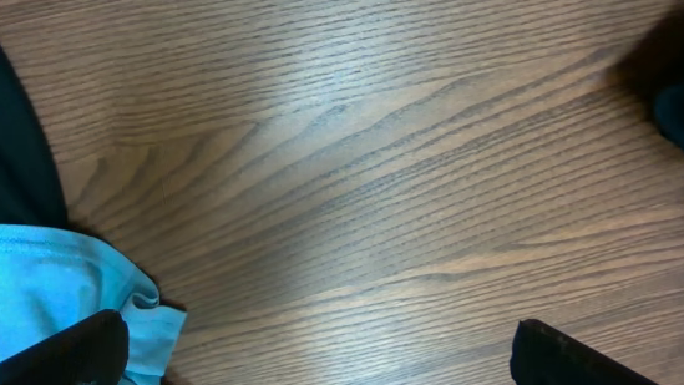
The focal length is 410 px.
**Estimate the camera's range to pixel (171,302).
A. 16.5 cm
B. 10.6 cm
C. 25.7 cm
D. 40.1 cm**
C

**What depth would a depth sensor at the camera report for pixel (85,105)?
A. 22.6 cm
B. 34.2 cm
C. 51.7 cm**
A

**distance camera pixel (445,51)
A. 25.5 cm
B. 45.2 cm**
A

